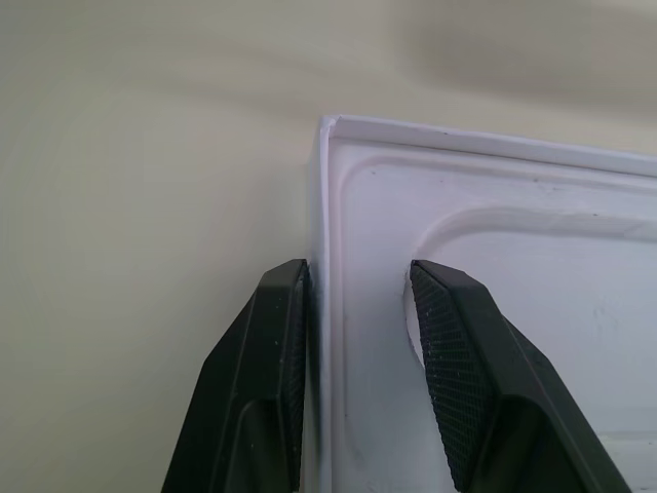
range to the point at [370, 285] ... 98mm
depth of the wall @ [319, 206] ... 97mm
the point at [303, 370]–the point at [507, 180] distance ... 83mm
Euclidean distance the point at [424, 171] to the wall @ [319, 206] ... 34mm
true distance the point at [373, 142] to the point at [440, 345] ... 58mm
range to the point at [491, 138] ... 113mm
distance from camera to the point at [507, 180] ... 117mm
